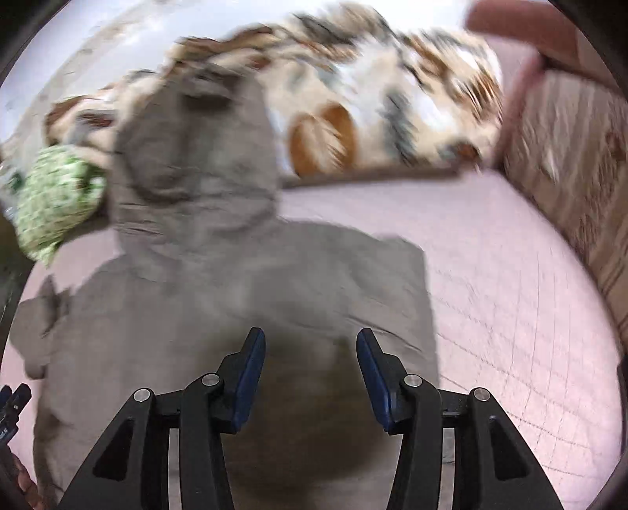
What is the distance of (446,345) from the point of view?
0.188 metres

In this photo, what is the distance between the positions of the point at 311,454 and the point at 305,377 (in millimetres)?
50

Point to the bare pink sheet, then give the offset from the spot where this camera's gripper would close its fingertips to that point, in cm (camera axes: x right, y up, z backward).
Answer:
(510, 294), offset (22.7, 0.9, -7.4)

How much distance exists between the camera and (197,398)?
6.5 cm

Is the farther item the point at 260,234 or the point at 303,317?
the point at 260,234

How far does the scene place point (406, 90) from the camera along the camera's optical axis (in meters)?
0.285

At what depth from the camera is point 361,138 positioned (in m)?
0.308

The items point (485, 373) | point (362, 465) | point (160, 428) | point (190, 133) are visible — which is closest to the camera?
point (160, 428)

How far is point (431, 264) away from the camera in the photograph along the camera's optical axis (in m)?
0.248

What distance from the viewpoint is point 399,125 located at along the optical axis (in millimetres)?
292

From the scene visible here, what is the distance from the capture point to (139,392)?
64 mm

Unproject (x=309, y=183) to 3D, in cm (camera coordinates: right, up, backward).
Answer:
(-0.1, 14.5, -38.1)

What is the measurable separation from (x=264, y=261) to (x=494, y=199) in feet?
1.309

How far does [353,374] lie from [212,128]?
12.90 inches

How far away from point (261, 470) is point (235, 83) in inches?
15.09

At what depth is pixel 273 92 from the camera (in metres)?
0.303

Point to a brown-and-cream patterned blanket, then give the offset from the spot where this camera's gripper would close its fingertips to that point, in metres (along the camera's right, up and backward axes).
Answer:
(385, 102), offset (0.110, 0.284, -0.150)

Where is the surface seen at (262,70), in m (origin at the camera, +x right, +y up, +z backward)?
(-0.079, 0.333, -0.292)

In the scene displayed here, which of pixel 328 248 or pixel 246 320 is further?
pixel 328 248

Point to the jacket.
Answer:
[236,306]
